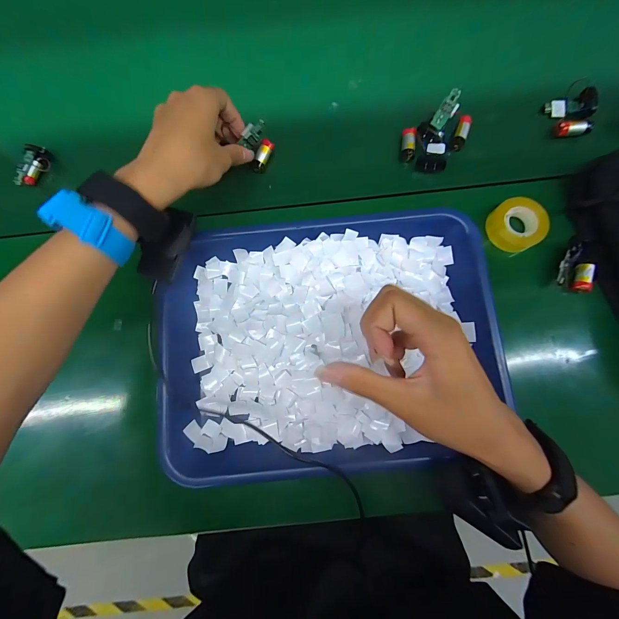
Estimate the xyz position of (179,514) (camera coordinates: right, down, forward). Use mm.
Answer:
(-136, 215, 302)

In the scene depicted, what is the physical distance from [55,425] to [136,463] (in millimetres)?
92

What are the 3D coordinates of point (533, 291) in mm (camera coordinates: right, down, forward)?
(263, -21, 340)

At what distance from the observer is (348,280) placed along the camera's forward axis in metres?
0.300

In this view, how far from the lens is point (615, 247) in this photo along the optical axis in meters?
0.312

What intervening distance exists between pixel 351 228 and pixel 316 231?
38 mm

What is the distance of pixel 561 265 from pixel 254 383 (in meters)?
0.357

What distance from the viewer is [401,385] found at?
0.611ft

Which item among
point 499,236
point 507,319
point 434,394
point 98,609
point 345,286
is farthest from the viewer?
point 98,609

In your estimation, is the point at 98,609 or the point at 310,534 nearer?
the point at 310,534

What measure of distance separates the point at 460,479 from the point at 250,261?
28.1cm

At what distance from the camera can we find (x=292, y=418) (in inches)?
11.61

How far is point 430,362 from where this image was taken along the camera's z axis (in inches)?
6.91

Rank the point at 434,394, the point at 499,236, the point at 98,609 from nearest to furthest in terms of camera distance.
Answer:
the point at 434,394, the point at 499,236, the point at 98,609

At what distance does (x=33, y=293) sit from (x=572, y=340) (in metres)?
0.483

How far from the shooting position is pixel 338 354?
28.8cm

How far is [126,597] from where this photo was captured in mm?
984

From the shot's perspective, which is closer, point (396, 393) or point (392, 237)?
point (396, 393)

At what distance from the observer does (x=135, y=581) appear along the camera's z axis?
39.77 inches

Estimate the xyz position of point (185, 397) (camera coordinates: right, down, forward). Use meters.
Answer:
(-0.127, 0.090, 0.297)

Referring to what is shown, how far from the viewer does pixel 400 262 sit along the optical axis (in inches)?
12.44

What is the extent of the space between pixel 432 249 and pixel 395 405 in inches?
8.05
